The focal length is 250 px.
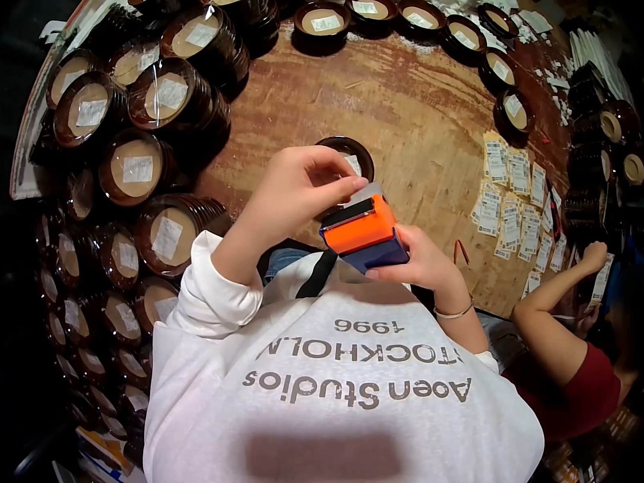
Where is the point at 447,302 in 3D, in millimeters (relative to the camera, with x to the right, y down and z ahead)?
(162, 78, 283)

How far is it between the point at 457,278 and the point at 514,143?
0.62 meters

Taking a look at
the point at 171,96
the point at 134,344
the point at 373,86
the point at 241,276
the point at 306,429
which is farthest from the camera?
the point at 373,86

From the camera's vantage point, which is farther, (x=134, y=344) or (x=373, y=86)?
(x=373, y=86)

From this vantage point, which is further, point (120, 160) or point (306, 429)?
point (120, 160)

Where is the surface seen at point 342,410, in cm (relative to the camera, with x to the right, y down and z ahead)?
(1.8, 13.6, 16.6)

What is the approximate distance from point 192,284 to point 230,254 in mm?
60

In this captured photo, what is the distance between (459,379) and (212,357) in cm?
24.8

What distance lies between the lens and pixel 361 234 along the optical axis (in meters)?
0.21

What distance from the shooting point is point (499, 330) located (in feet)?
1.77

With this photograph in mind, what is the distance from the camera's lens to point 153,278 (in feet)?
1.25

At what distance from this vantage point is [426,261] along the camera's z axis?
258 mm

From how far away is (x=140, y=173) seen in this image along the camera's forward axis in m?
0.37

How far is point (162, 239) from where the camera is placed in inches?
15.64

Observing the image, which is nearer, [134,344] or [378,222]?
[378,222]

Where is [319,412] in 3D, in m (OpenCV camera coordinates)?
(-0.001, 0.136, 0.162)

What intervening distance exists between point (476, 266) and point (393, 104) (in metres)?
0.50

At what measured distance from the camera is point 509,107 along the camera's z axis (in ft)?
1.62

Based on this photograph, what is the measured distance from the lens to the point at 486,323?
0.56 metres

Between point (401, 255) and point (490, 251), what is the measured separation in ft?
1.72

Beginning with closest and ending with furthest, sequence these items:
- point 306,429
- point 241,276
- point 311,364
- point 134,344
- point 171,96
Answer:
point 306,429
point 311,364
point 241,276
point 171,96
point 134,344

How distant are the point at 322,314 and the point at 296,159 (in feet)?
0.56

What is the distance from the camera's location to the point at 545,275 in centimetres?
60.2
